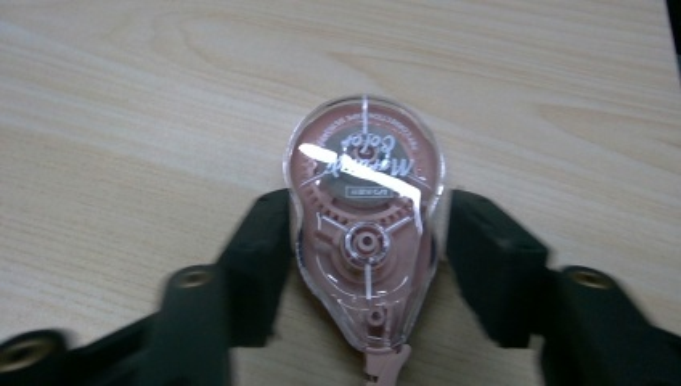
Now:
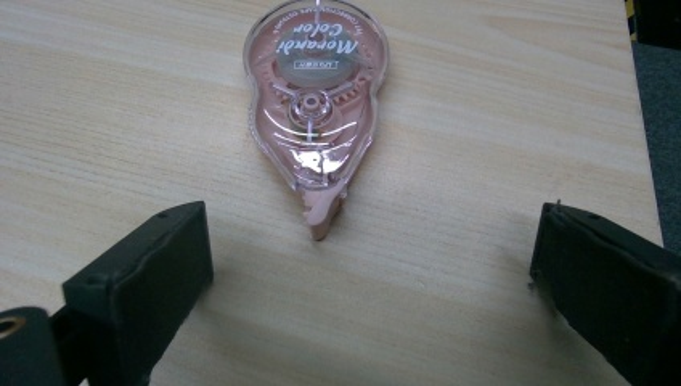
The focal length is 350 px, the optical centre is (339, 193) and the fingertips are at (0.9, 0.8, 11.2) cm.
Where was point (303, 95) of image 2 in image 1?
[358, 232]
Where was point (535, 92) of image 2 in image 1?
[595, 204]
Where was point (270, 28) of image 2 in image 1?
[315, 136]
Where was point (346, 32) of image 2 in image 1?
[399, 148]
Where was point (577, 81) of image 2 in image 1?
[639, 190]
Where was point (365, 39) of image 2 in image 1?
[420, 155]
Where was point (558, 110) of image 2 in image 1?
[621, 227]
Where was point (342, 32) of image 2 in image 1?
[395, 148]
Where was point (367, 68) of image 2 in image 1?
[423, 192]
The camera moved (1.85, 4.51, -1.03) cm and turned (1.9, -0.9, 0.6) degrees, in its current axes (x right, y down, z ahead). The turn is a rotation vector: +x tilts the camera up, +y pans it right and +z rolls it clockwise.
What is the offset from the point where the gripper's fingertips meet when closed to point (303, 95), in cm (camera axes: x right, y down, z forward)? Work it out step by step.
In image 1: (358, 232)
Lens distortion: small
Without the rotation = (358, 232) rotated by (-1.9, 0.9, -0.6) degrees = (364, 244)
Shift in y = 244 - 95 = 149 px
Pixels from centre = 244 - 193 = 51 px
Depth = (focal length · move down - pixels from centre · move ahead) / shift = (350 · 4.51 - 51 · (-1.03)) / 149 = (1578.5 - (-52.53)) / 149 = 1631.03 / 149 = 10.9 cm
Right of the camera = (x - centre x) · depth / focal length = (303 - 339) · 10.9 / 350 = -1.1 cm
Down from the camera = (y - centre y) · depth / focal length = (95 - 193) · 10.9 / 350 = -3.1 cm
Offset = (right, down, depth) - fingertips = (-1.1, -3.1, 10.9) - (0.9, 0.8, 11.2) = (-2.0, -3.9, -0.3) cm
Is that point where the fingertips would close? no
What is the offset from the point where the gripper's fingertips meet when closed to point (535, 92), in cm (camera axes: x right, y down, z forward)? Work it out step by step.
In image 1: (595, 204)
Lens distortion: small
Without the rotation = (595, 204) rotated by (-1.9, 0.9, -0.6) degrees = (604, 213)
Shift in y = 213 - 92 = 121 px
Pixels from centre = 213 - 193 = 20 px
Depth = (focal length · move down - pixels from centre · move ahead) / shift = (350 · 4.51 - 20 · (-1.03)) / 121 = (1578.5 - (-20.6)) / 121 = 1599.1 / 121 = 13.2 cm
Right of the camera = (x - centre x) · depth / focal length = (535 - 339) · 13.2 / 350 = 7.4 cm
Down from the camera = (y - centre y) · depth / focal length = (92 - 193) · 13.2 / 350 = -3.8 cm
Offset = (right, down, depth) - fingertips = (7.4, -3.8, 13.2) - (0.9, 0.8, 11.2) = (6.5, -4.6, 2.0) cm
Is that point where the fingertips would close? no
